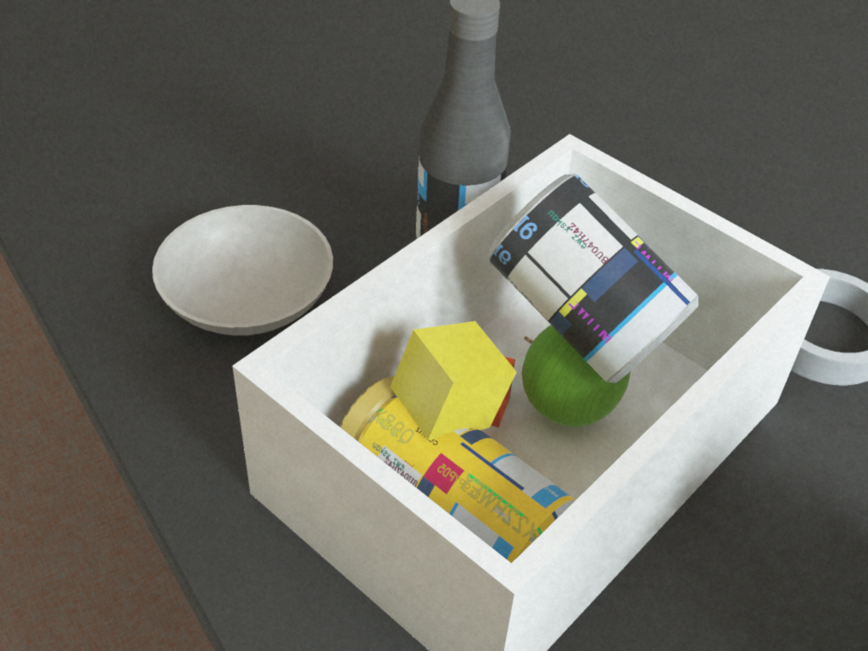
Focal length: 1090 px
The estimated width of the bowl is 4.9 inches.
The estimated width of the cube at (452, 378) is 2.5 inches.
The estimated width of the can is 2.8 inches.
The can lies at roughly 24.4 inches from the camera.
Judging from the image, the can is about 4.3 inches long.
